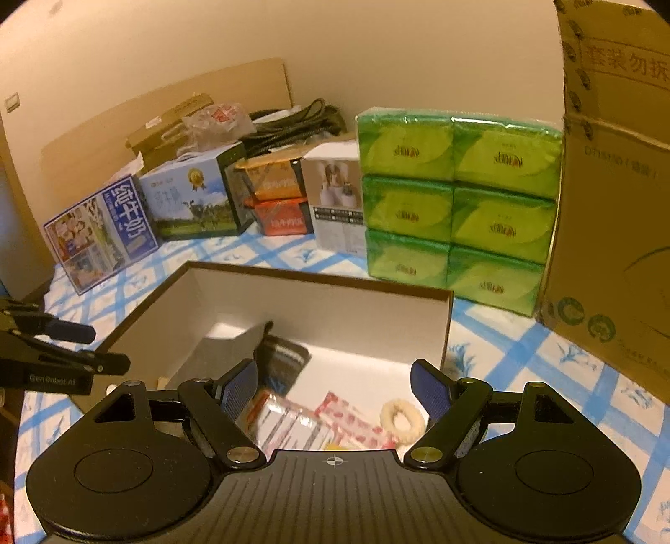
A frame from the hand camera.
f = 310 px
which of the point at <468, 139> and the point at <339, 101> does the camera see from farther away
=> the point at <339, 101>
What's the camera depth reading for the point at <132, 253>?
=> ~70.2 cm
Depth estimate for the point at <439, 329>, please.
=> ~29.0 cm
What's the range from the camera to the point at <295, 180>?
=> ~58.1 cm
Can you see whether the point at <147, 515> or the point at <571, 208> is farther from the camera?
=> the point at <571, 208>
